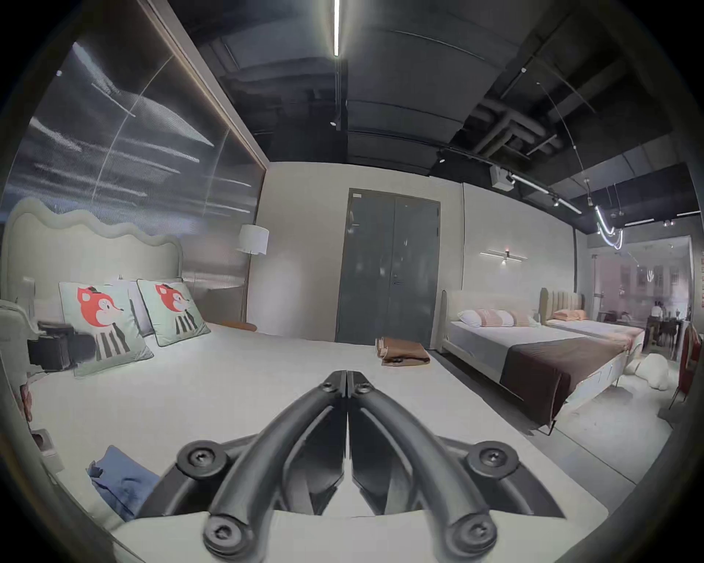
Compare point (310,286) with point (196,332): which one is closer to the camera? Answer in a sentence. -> Point (196,332) is the nearer one.
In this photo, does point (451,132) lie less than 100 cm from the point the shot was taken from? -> no
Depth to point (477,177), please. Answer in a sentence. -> It's about 302 cm away.
